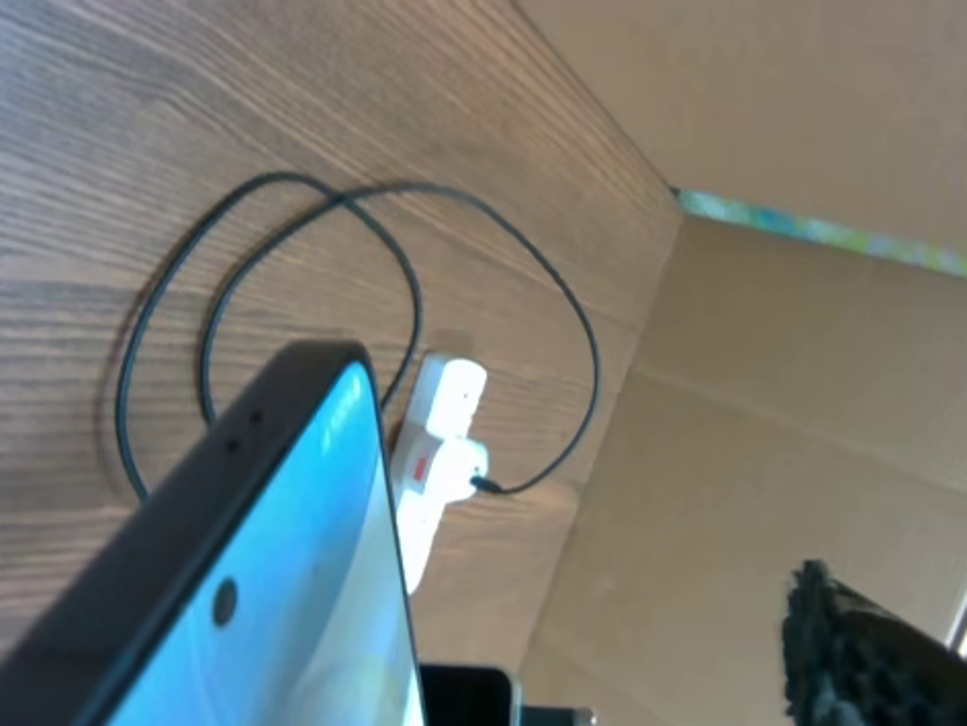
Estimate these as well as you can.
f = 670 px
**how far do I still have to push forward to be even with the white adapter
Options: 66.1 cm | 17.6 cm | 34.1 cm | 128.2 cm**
34.1 cm

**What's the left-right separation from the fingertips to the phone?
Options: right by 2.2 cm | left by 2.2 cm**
left by 2.2 cm

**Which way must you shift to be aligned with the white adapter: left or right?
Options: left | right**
left

